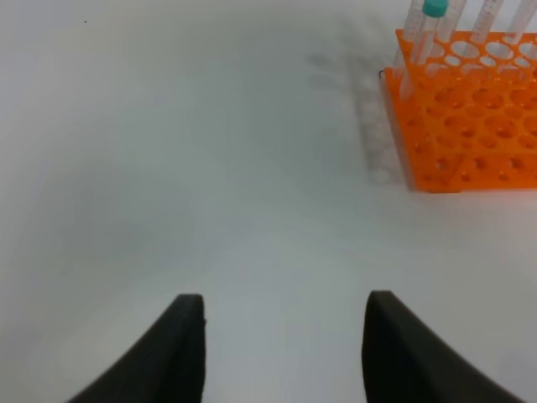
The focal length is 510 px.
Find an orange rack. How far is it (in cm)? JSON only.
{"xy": [466, 122], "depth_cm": 39.3}
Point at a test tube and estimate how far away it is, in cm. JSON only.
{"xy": [450, 21], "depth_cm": 41.2}
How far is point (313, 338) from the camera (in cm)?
32.6
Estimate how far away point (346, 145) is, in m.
0.434
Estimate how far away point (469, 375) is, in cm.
8.7
